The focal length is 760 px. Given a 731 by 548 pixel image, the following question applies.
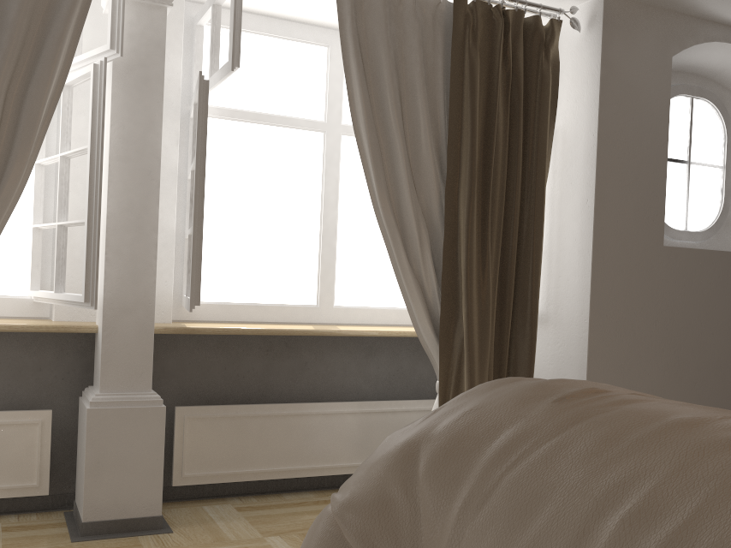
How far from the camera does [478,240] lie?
315 centimetres

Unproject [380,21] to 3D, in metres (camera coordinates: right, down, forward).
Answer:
(0.06, -0.99, 3.02)

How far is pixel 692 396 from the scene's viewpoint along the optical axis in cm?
357

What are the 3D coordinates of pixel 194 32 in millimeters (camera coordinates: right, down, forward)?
(-790, -1113, 3514)

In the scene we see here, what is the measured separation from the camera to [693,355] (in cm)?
357

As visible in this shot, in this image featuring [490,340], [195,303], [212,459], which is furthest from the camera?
[212,459]

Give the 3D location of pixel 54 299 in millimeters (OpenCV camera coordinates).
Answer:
(-1251, 101, 3015)

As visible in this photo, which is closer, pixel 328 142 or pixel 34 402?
pixel 34 402

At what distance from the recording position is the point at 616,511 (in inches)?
24.5

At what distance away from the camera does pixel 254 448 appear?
345 cm

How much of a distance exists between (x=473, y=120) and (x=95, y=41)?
5.40 feet

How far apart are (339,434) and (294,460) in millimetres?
250

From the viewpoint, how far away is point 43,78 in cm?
248

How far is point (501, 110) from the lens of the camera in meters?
3.24

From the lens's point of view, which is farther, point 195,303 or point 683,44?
point 683,44

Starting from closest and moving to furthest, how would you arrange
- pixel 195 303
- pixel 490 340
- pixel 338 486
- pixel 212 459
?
pixel 195 303 → pixel 490 340 → pixel 212 459 → pixel 338 486

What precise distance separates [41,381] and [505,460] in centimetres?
284

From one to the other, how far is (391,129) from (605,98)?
982 mm

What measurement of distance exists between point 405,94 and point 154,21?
1.04m

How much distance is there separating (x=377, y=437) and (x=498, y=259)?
1.11 m

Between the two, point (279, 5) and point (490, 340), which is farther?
point (279, 5)

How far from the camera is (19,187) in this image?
8.16 ft

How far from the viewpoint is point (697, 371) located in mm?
3576
